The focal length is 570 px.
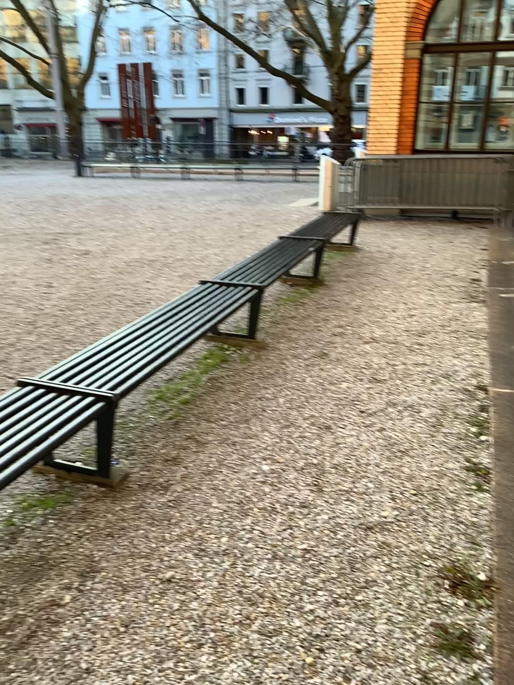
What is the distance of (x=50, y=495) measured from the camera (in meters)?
2.64

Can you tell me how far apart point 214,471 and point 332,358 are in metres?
1.64

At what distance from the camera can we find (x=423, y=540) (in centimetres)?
234

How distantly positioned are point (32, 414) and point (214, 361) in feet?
6.03

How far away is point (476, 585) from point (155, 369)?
255 cm

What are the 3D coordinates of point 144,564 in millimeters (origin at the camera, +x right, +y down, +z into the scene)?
(-433, 893, 2205)

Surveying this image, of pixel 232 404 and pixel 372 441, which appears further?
pixel 232 404

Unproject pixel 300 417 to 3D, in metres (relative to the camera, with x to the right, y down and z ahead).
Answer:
(0.26, 0.48, 3.33)

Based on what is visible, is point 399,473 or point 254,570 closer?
point 254,570

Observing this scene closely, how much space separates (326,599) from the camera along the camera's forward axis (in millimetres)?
2033

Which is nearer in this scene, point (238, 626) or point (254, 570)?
point (238, 626)

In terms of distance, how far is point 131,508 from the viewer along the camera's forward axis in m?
2.55

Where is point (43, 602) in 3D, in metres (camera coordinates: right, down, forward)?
(-0.77, 0.96, 2.04)

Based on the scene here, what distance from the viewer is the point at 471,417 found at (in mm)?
3340

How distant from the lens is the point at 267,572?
2158 millimetres

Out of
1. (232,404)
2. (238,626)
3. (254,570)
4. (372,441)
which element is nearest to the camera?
(238,626)

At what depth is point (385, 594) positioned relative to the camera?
2.07m

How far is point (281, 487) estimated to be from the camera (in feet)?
8.82

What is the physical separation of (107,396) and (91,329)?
2.14 meters

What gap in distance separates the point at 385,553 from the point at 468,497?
59 cm

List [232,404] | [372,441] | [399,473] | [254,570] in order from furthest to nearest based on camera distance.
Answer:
1. [232,404]
2. [372,441]
3. [399,473]
4. [254,570]

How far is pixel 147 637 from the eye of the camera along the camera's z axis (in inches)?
74.3

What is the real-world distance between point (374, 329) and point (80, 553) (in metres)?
3.18
